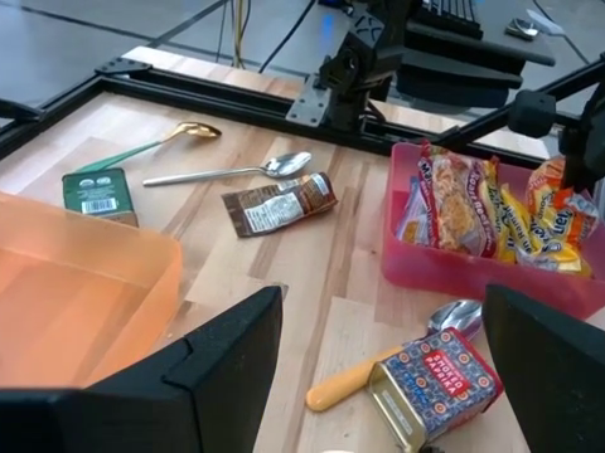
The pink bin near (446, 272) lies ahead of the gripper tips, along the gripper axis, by 11 inches.
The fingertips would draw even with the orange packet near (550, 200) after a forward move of 13 inches.
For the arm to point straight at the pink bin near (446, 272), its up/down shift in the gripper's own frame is 5 inches down.
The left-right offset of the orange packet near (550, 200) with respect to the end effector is 8 inches to the right.
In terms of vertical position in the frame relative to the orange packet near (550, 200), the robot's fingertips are further down.
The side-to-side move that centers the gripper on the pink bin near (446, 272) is 3 inches to the right.
